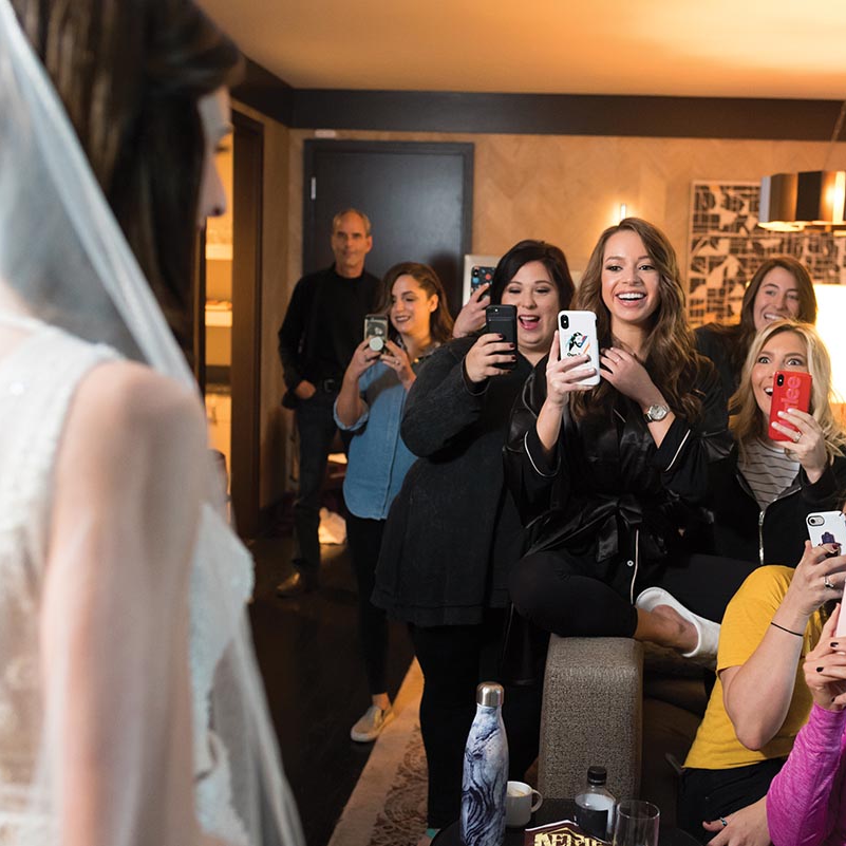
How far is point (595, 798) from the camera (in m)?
1.991
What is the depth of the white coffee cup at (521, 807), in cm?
198.4
